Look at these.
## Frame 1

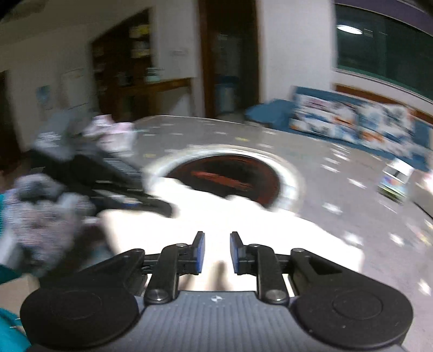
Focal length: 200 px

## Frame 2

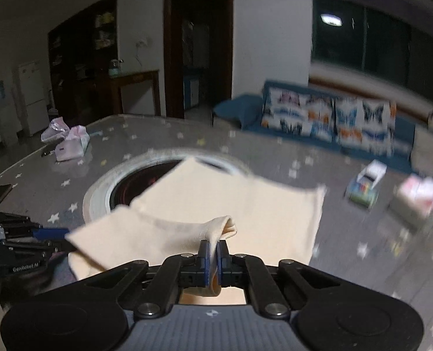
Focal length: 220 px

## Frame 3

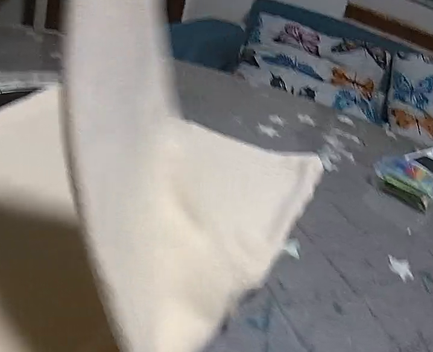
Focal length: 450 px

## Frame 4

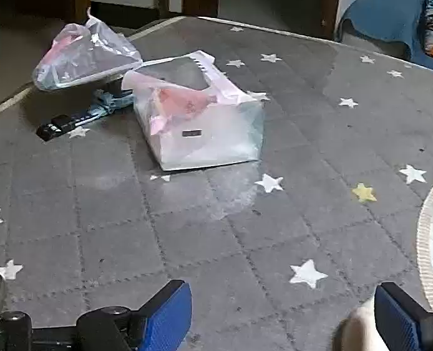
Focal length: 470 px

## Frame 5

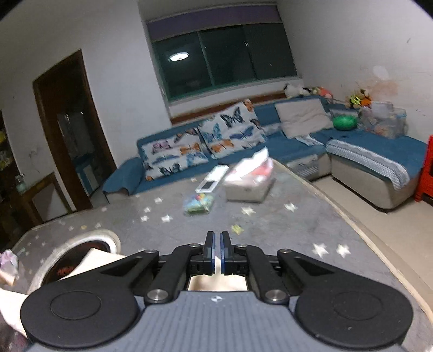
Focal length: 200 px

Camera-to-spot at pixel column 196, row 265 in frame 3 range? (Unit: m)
0.23 m
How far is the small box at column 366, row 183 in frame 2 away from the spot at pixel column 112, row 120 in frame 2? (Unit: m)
0.87 m
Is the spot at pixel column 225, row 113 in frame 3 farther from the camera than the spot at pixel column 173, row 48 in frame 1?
no
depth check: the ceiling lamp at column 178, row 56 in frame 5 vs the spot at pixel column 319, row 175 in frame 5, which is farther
the ceiling lamp at column 178, row 56 in frame 5
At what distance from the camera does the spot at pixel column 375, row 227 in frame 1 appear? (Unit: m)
0.23 m
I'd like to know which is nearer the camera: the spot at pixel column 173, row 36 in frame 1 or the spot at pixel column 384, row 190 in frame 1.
the spot at pixel column 384, row 190 in frame 1
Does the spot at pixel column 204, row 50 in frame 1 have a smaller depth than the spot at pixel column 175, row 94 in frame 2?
yes
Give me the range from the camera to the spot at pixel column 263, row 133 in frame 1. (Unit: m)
0.57 m
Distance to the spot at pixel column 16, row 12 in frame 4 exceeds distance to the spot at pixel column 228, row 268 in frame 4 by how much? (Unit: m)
2.78 m
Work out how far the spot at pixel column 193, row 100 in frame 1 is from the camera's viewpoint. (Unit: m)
2.58 m
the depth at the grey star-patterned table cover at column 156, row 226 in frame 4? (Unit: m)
0.33 m
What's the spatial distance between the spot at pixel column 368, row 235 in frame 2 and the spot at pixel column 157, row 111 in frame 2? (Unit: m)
2.78 m
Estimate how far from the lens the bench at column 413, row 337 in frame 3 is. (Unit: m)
0.23 m
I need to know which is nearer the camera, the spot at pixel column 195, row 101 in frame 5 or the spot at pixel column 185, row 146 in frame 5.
the spot at pixel column 185, row 146 in frame 5
